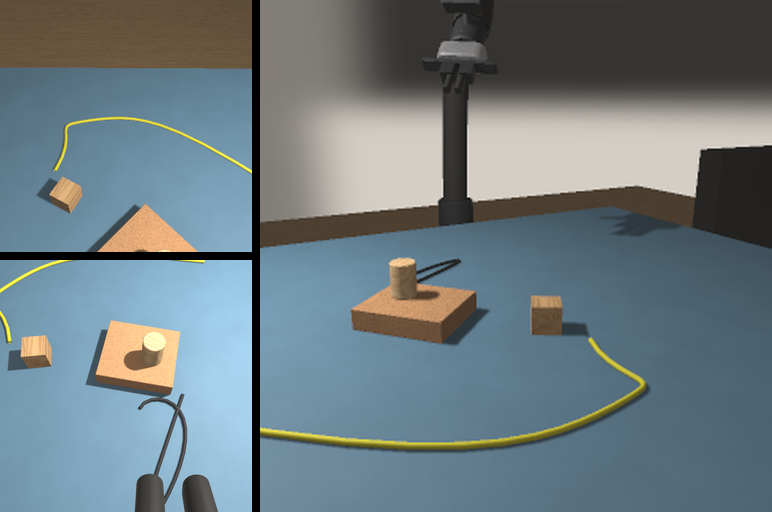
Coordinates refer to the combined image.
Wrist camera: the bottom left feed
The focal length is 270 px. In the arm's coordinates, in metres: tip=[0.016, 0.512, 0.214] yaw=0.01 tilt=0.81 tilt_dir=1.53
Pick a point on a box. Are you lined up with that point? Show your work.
Box: pixel (129, 362)
Going straight down, the gripper lands at: (143, 506)
Offset right in the picture ≈ -0.025 m
Offset up in the picture ≈ 0.202 m
Picture right, in the arm's axes = (cos(yaw), sin(yaw)) = (cos(0.01), sin(0.01)) = (1.000, 0.010)
Picture up, in the arm's axes = (-sin(yaw), cos(yaw)) = (-0.010, 1.000)
Move = offset right × picture right + offset up × picture up = -0.025 × (1.000, 0.010) + 0.202 × (-0.010, 1.000) = (-0.027, 0.202) m
Target = tip + move = (0.016, 0.512) + (-0.027, 0.202) = (-0.011, 0.714) m
Distance to move = √((-0.027)² + 0.202²) = 0.204 m
Lined up (within 0.02 m)? 0.204 ≥ 0.02, so no
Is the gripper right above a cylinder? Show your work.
Cylinder: pixel (153, 348)
Going straight down, the gripper lands at: (143, 506)
Offset right in the picture ≈ 0.007 m
Offset up in the picture ≈ 0.199 m
Picture right, in the arm's axes = (cos(yaw), sin(yaw)) = (cos(0.01), sin(0.01)) = (1.000, 0.010)
Picture up, in the arm's axes = (-sin(yaw), cos(yaw)) = (-0.010, 1.000)
Move = offset right × picture right + offset up × picture up = 0.007 × (1.000, 0.010) + 0.199 × (-0.010, 1.000) = (0.005, 0.199) m
Target = tip + move = (0.016, 0.512) + (0.005, 0.199) = (0.021, 0.711) m
Distance to move = √(0.005² + 0.199²) = 0.199 m
Lined up (within 0.02 m)? 0.199 ≥ 0.02, so no
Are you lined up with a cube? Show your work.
Cube: pixel (36, 352)
Going straight down, the gripper lands at: (143, 506)
Offset right in the picture ≈ -0.166 m
Offset up in the picture ≈ 0.210 m
Picture right, in the arm's axes = (cos(yaw), sin(yaw)) = (cos(0.01), sin(0.01)) = (1.000, 0.010)
Picture up, in the arm's axes = (-sin(yaw), cos(yaw)) = (-0.010, 1.000)
Move = offset right × picture right + offset up × picture up = -0.166 × (1.000, 0.010) + 0.210 × (-0.010, 1.000) = (-0.168, 0.208) m
Target = tip + move = (0.016, 0.512) + (-0.168, 0.208) = (-0.152, 0.720) m
Distance to move = √((-0.168)² + 0.208²) = 0.267 m
Lined up (within 0.02 m)? 0.267 ≥ 0.02, so no
